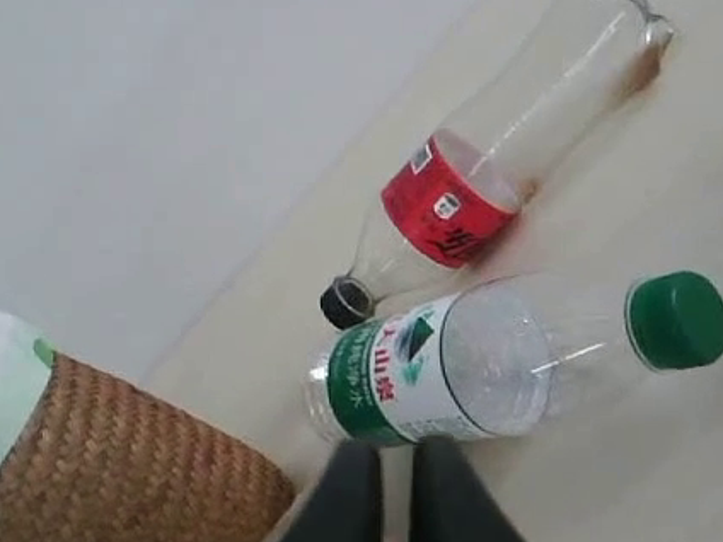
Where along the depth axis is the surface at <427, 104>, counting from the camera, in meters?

~0.629 meters

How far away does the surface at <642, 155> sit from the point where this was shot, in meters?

~0.396 meters

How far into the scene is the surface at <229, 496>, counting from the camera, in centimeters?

~46.9 centimeters

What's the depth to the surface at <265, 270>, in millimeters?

~747 millimeters

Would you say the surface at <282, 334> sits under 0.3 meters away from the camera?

No

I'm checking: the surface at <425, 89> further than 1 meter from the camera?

No

